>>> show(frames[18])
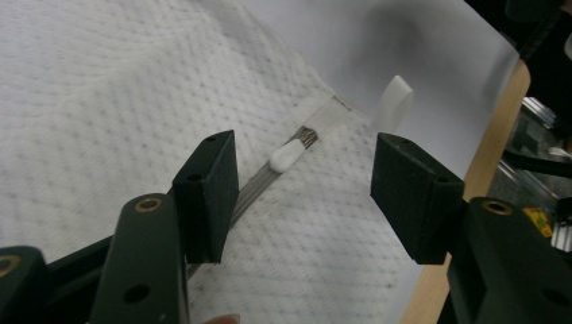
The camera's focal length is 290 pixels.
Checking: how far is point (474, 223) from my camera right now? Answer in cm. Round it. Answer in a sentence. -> I'd estimate 7 cm.
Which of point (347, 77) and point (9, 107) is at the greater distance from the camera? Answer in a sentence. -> Point (347, 77) is the more distant one.
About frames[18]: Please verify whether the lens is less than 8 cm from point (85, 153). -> No.
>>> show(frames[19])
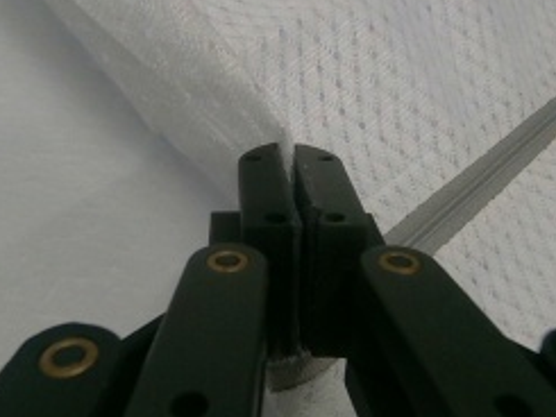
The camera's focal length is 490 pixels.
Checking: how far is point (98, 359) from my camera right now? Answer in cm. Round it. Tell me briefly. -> Somewhere near 6 cm.
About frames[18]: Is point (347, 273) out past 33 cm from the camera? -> No.
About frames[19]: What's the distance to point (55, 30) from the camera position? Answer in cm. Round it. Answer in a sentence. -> The camera is 13 cm from point (55, 30).
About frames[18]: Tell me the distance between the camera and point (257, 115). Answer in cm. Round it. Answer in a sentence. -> The camera is 15 cm from point (257, 115).
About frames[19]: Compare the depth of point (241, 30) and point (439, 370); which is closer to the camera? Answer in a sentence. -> The closer one is point (439, 370).
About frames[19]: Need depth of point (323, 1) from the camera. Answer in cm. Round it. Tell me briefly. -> 18 cm from the camera.
